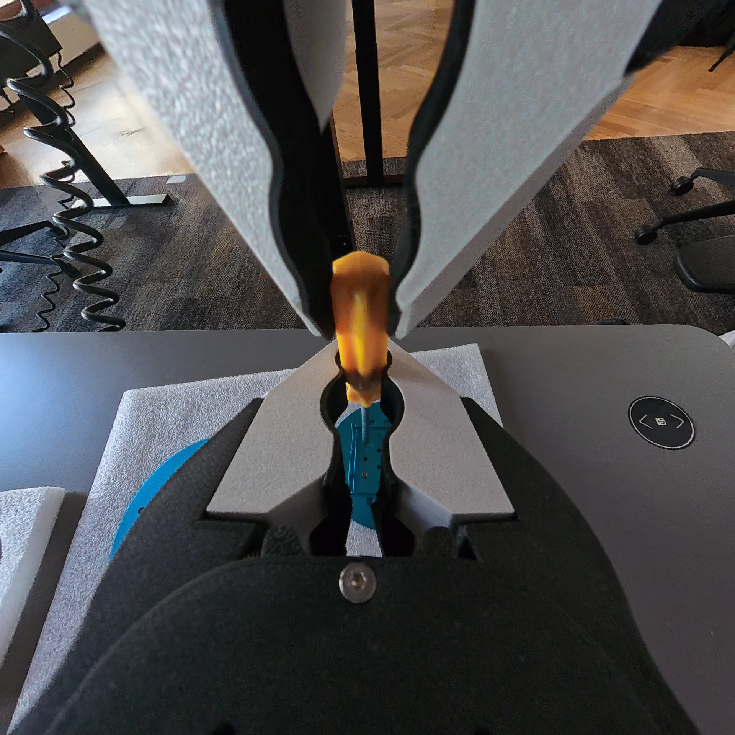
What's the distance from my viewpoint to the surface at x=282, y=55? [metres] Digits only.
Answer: 0.046
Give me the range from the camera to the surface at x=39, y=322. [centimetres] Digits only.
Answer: 132.2
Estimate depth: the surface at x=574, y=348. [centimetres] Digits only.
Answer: 22.5
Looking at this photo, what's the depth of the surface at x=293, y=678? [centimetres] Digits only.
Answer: 4.1
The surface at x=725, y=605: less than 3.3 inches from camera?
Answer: Nope
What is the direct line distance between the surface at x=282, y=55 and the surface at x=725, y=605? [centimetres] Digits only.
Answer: 26.6
